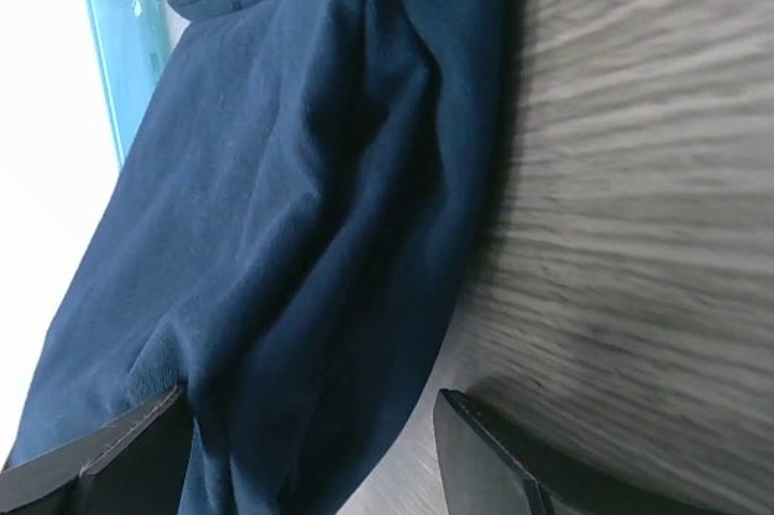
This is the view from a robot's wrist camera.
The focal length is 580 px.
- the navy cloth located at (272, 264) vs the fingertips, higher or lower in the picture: higher
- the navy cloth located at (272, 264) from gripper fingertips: 4.4 cm
